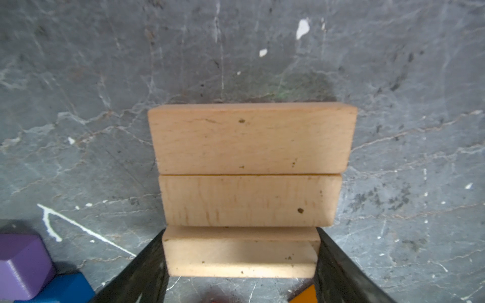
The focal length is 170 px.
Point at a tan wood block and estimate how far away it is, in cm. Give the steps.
Position in the image: (248, 138)
Edge pixels: (152, 139), (352, 137)
Size in the image = √((352 - 152)² + (139 - 137)²) = 200 px
Real size ≈ 7.4 cm
Distance from the camera = focal length · real size / size in the image = 170 · 7.4 / 200 = 6.3 cm
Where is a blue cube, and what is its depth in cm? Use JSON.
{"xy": [69, 288], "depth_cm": 10.2}
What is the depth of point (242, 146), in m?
0.064
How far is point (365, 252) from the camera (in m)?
0.100
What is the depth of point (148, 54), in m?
0.068
